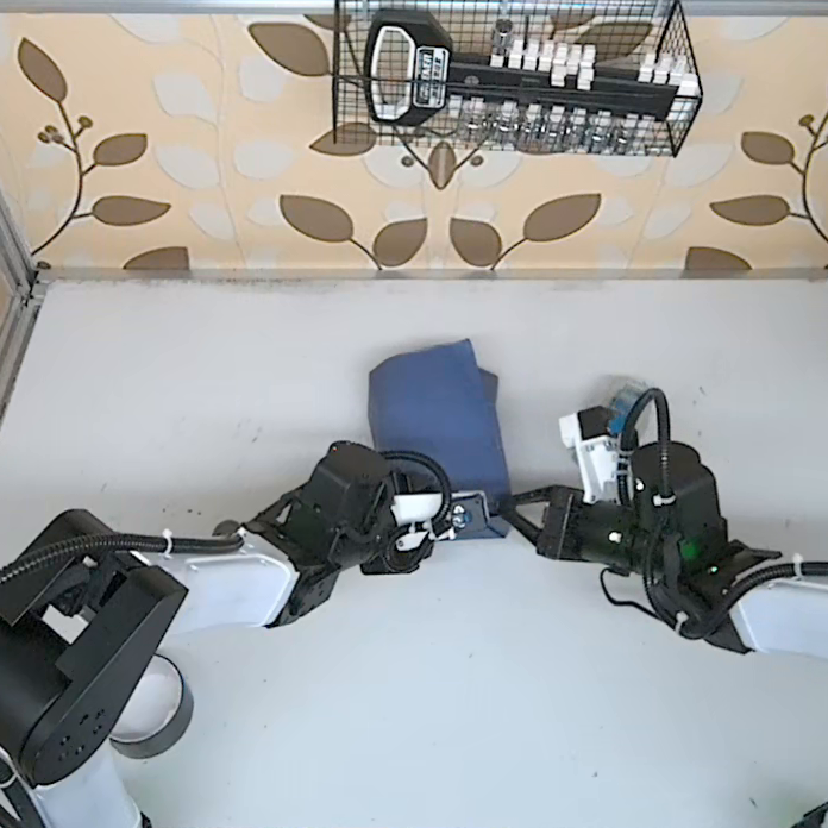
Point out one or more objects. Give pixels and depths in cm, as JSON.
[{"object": "black socket set rail", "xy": [413, 67], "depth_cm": 85.0}, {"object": "grey duct tape roll", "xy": [161, 716], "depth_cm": 81.0}]
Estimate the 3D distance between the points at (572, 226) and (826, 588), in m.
0.704
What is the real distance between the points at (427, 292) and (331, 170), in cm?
22.0
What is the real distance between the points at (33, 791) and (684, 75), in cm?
78.3
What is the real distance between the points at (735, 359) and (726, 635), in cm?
54.6
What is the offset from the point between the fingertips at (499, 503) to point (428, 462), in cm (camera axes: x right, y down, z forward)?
-7.5, -5.1, -7.9
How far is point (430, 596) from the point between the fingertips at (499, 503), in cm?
13.1
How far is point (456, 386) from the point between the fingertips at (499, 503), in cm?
17.8
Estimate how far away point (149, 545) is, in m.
0.544
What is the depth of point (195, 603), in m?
0.558
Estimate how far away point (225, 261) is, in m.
1.247
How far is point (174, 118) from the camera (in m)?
1.070
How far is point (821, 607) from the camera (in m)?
0.578
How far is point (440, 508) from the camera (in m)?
0.793
